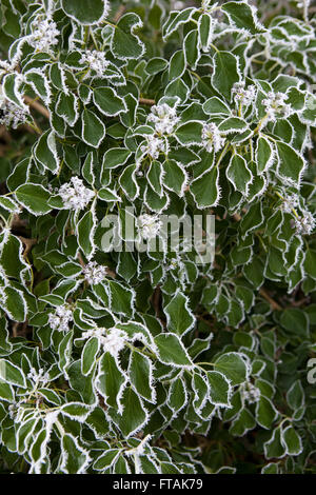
Input: Compute the depth of the green leaf @ (111,381) in camera coordinates.
[A] 166.5 centimeters
[B] 41.7 centimeters
[C] 332.6 centimeters
[D] 83.4 centimeters
Output: [D]
